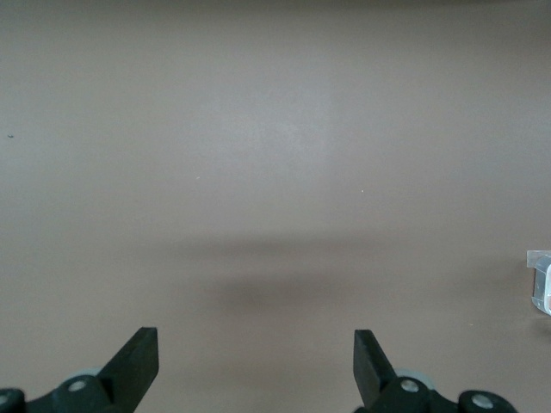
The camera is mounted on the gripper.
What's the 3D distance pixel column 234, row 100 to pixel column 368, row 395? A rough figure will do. 49 cm
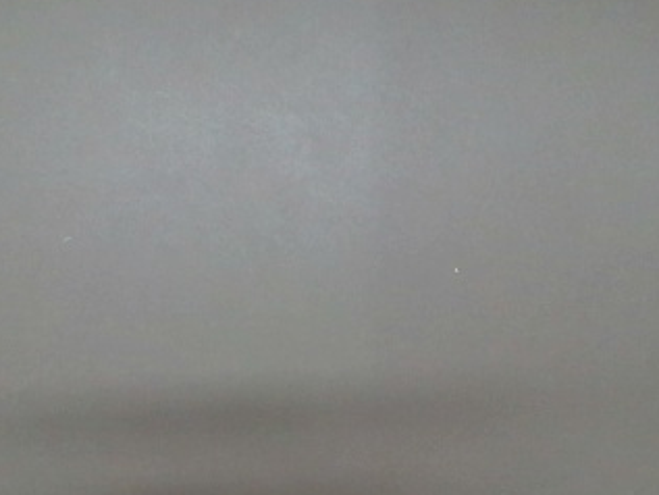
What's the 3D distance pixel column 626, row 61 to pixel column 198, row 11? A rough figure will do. 30 cm
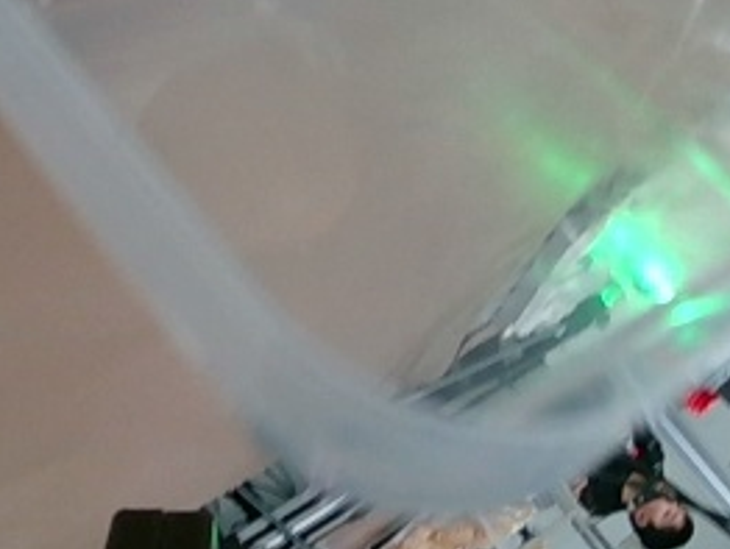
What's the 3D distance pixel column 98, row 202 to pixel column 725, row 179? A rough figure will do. 10 cm
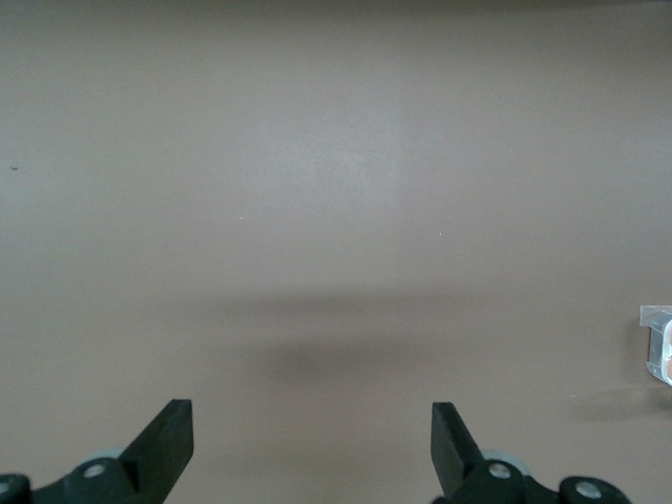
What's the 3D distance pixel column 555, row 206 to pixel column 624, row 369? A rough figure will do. 26 cm
